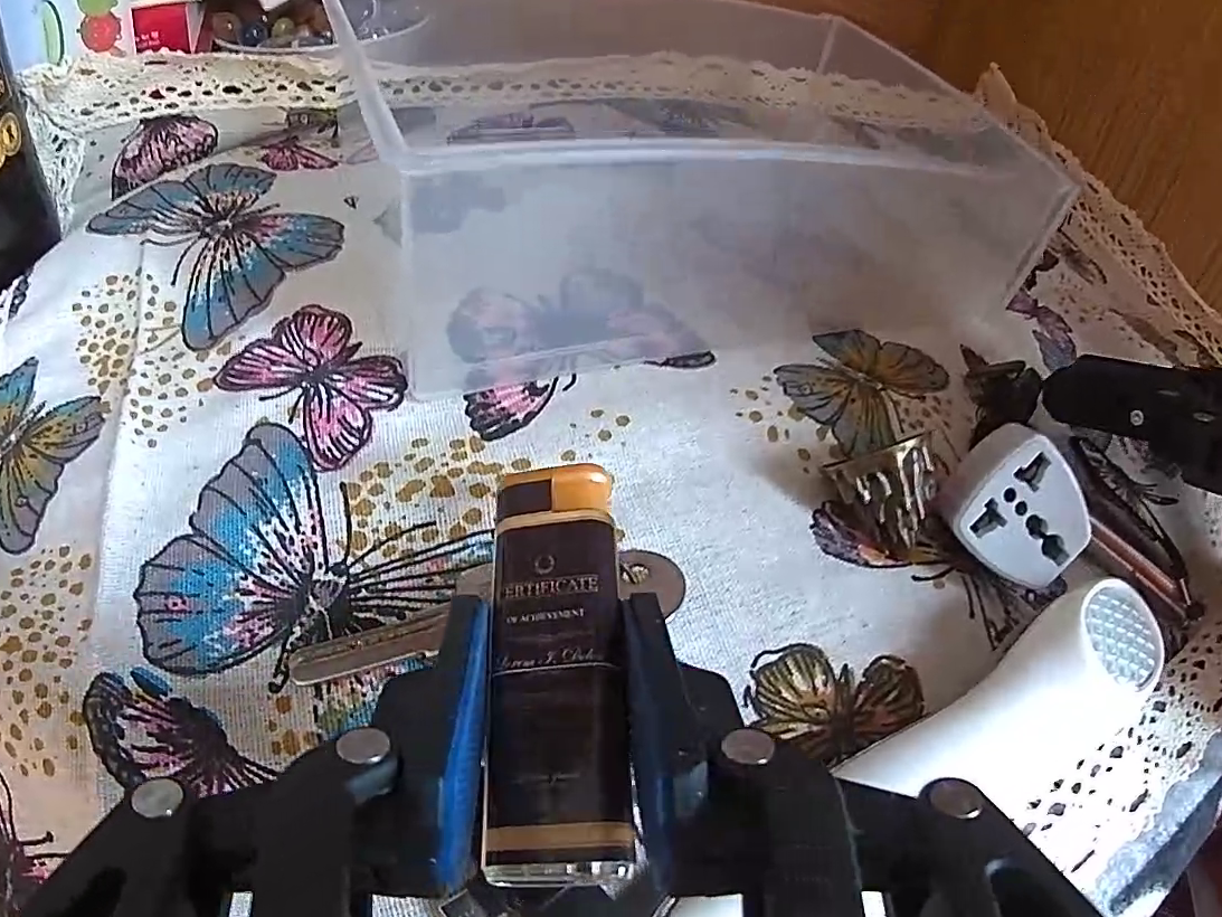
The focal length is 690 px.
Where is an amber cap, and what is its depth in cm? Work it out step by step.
Pixel: (579, 489)
Opposite edges: (498, 497), (611, 485)
Size in the image = sqrt((611 - 498)**2 + (497 - 485)**2) = 114 px
Actual size ~ 2.1 cm
Distance = focal length * actual size / size in the image = 690 * 2.1 / 114 = 12.7 cm
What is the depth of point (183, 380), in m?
0.171
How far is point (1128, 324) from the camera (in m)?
0.260
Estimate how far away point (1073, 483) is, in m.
0.149
